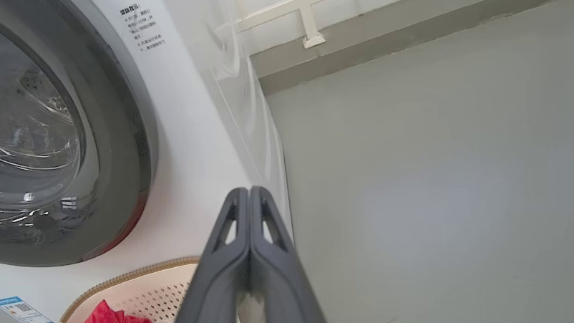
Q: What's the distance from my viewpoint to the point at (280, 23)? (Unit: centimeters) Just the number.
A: 138
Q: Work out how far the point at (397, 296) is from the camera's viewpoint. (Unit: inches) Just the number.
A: 23
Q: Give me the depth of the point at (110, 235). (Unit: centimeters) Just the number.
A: 47
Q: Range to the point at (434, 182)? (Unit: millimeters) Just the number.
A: 743
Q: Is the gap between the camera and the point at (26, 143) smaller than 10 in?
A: No
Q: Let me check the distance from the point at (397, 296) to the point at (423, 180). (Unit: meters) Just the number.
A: 0.27
